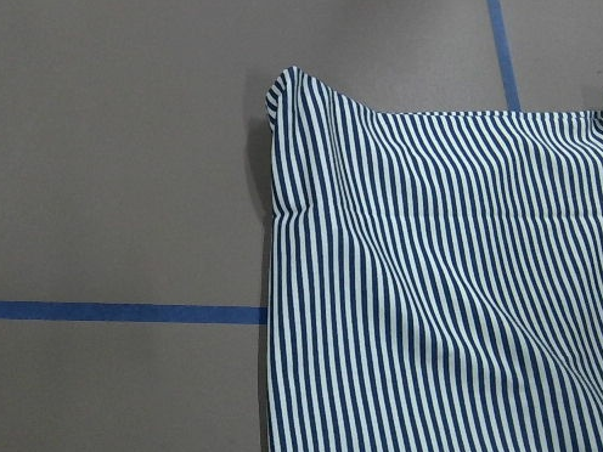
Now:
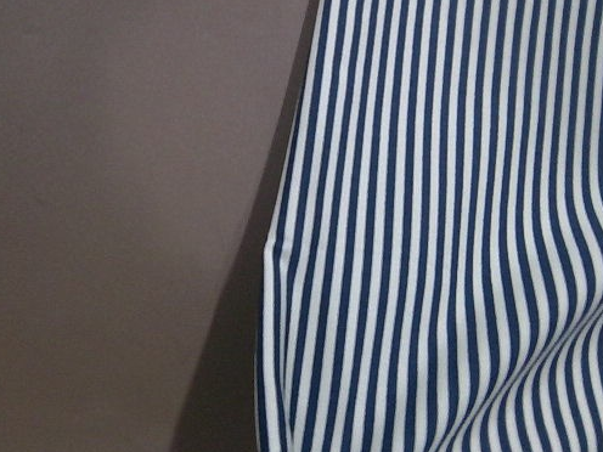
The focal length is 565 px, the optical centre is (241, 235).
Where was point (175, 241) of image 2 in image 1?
out of view
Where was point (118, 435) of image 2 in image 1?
out of view
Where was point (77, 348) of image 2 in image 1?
out of view
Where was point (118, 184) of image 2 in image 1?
out of view
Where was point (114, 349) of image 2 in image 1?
out of view
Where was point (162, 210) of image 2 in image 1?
out of view
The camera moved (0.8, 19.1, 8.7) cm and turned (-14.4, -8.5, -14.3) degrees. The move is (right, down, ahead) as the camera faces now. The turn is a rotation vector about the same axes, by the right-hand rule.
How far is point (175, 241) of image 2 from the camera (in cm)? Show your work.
Same point in image 1: out of view, so can't triangulate
Depth ≈ 21.6 cm
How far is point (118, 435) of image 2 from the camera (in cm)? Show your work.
Same point in image 1: out of view, so can't triangulate
Depth ≈ 21.0 cm
